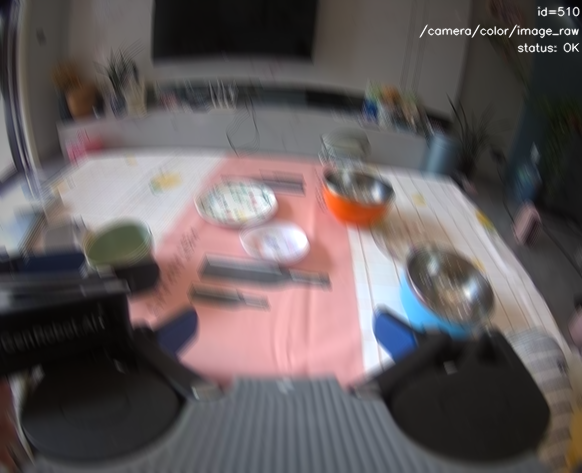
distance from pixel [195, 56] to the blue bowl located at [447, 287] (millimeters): 2079
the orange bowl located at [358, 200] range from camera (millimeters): 412
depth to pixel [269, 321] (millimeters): 304
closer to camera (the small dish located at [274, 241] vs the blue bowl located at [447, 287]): blue bowl
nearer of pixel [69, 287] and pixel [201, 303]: pixel [69, 287]
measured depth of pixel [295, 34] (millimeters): 1437
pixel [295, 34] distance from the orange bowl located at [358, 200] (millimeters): 1693
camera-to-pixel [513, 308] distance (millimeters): 336
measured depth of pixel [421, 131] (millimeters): 1759
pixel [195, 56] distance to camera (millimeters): 1549
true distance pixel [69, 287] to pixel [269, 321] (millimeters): 251
